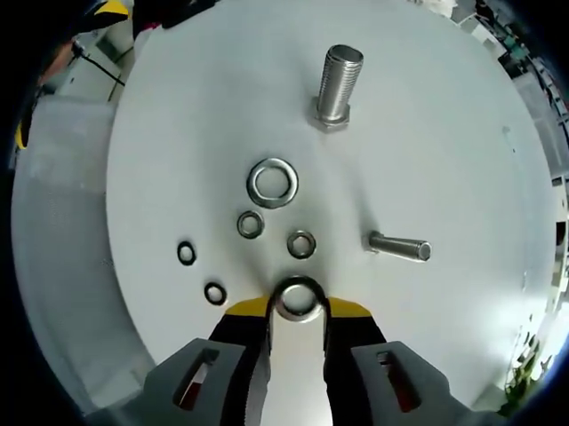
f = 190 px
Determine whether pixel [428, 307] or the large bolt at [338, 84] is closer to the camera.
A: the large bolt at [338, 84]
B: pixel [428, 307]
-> A: the large bolt at [338, 84]
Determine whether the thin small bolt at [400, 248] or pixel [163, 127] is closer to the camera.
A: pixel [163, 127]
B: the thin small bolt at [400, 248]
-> B: the thin small bolt at [400, 248]
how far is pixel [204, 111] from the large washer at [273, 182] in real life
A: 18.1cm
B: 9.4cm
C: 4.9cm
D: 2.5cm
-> B: 9.4cm
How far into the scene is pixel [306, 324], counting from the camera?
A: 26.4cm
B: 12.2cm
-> B: 12.2cm
